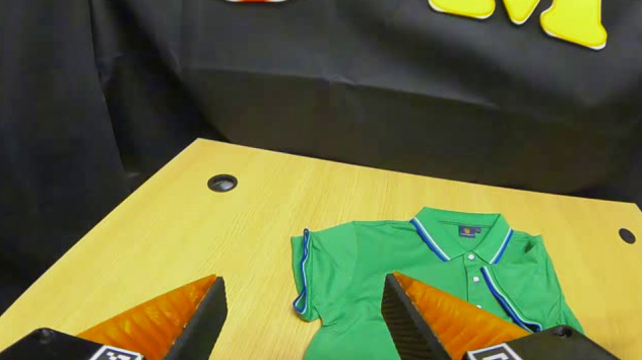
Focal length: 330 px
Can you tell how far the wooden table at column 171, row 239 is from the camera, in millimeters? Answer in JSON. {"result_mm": 405}
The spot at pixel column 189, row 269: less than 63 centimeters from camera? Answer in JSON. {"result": true}
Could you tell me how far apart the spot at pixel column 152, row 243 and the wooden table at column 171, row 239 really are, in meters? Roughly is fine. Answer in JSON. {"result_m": 0.03}
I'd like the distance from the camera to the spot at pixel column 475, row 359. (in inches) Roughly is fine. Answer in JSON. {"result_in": 3}
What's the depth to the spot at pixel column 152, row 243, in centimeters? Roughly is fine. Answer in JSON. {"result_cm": 39}
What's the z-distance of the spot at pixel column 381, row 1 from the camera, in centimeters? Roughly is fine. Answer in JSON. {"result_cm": 46}
